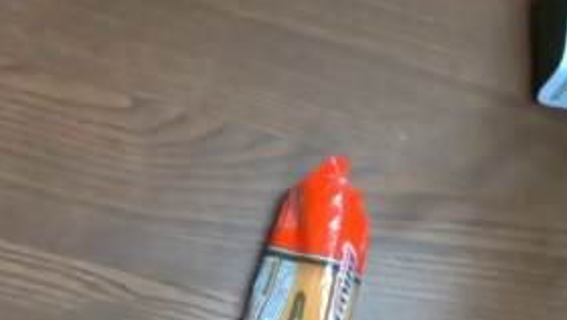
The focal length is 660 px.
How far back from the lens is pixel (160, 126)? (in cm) I'd say 47.8 centimeters.
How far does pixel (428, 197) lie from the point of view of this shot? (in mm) 488 millimeters, roughly.
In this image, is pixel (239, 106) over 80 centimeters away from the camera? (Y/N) N
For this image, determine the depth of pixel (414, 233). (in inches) Looks like 18.8 inches.
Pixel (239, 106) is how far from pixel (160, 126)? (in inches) Best guess: 2.3 inches.
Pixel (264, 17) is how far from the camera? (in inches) Approximately 20.4 inches.
